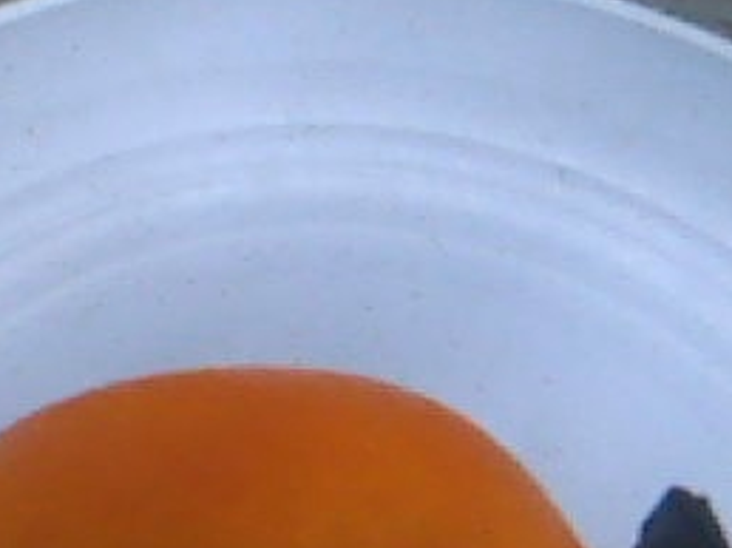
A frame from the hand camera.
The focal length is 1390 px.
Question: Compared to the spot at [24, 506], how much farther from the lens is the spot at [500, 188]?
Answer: With the spot at [24, 506] set to zero depth, the spot at [500, 188] sits at 11.6 centimetres.

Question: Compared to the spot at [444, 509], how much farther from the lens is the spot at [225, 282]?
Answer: With the spot at [444, 509] set to zero depth, the spot at [225, 282] sits at 10.6 centimetres.

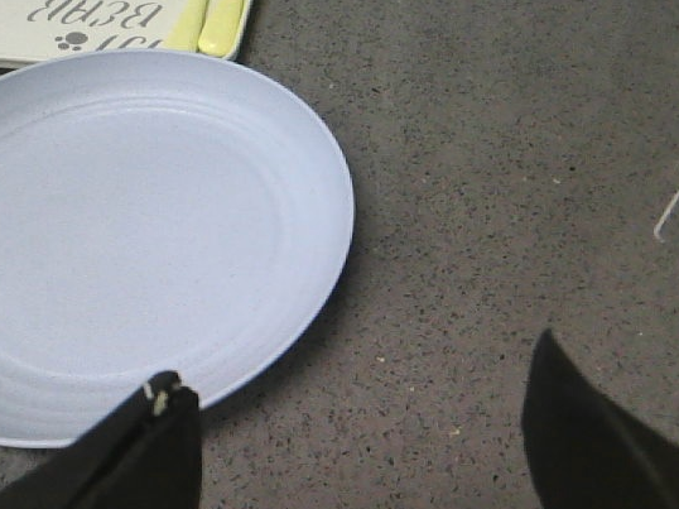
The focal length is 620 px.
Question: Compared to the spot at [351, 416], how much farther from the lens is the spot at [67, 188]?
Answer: With the spot at [351, 416] set to zero depth, the spot at [67, 188] sits at 6.5 centimetres.

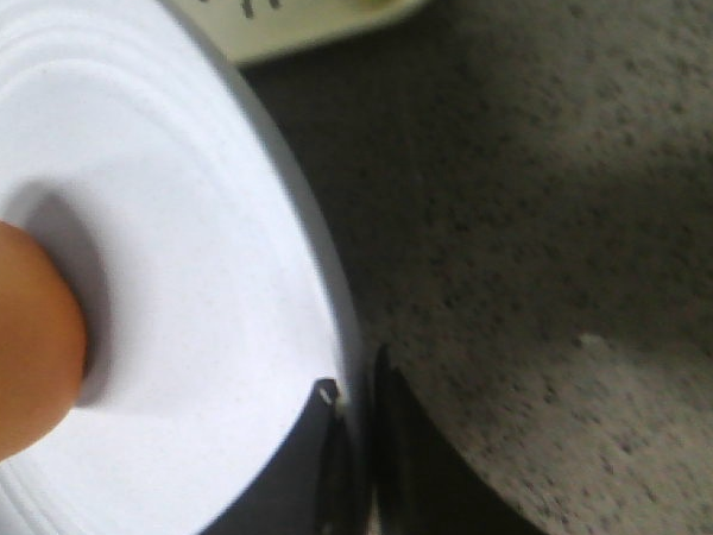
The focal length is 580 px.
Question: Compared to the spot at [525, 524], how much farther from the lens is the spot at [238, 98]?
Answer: With the spot at [525, 524] set to zero depth, the spot at [238, 98] sits at 3.7 centimetres.

